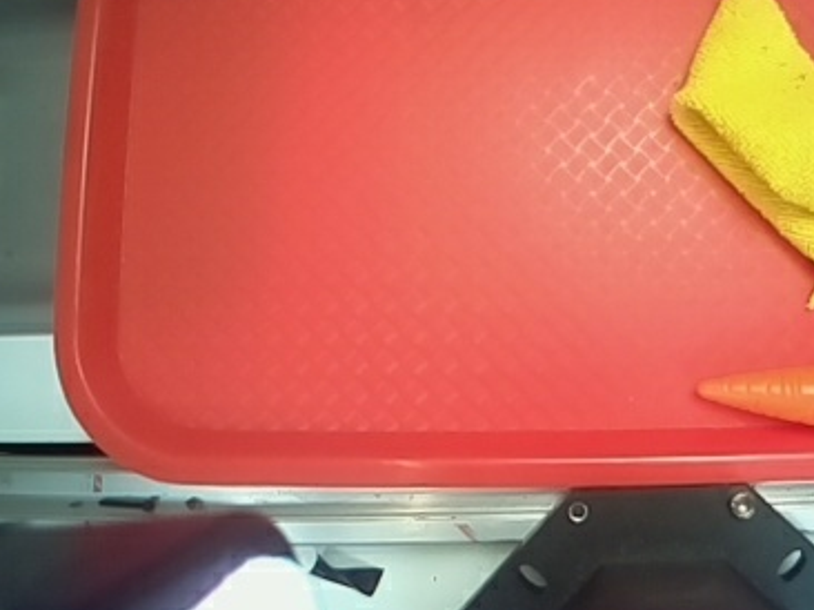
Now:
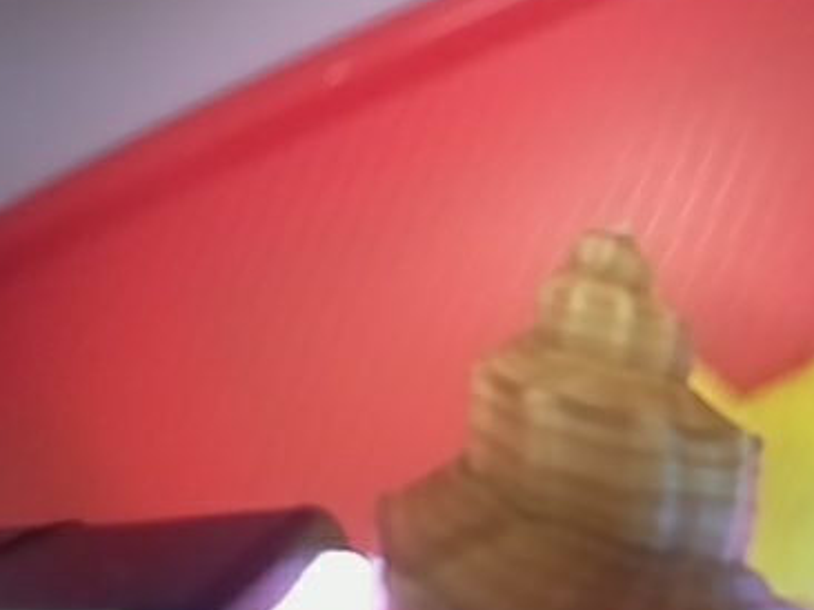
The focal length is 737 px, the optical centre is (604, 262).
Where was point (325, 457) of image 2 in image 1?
[472, 12]
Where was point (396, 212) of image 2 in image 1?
out of view
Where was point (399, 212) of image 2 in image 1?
out of view
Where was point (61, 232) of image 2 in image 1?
out of view
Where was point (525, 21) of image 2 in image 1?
out of view
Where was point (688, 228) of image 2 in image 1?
out of view
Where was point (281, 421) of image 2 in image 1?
out of view
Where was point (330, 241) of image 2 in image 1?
out of view
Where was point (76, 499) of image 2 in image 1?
out of view
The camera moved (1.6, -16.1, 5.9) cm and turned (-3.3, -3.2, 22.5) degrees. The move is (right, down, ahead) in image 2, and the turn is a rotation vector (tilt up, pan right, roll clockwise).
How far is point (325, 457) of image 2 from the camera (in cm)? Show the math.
Match in image 1: (472, 12)
Lens distortion: small
Without the rotation = (472, 12) rotated by (3.3, 3.2, -22.5) degrees = (417, 31)
Shift in y = 31 - 457 = -426 px
Pixels from centre = 31 - 262 = -231 px
Depth = (focal length * move down - pixels from centre * move ahead) / shift = (737 * (-16.1) - (-231) * 5.9) / (-426) = (-11865.7 - (-1362.9)) / (-426) = -10502.8 / (-426) = 24.7 cm
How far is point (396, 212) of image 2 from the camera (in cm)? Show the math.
Match in image 1: out of view, so can't triangulate
Depth by eye ≈ 24.2 cm
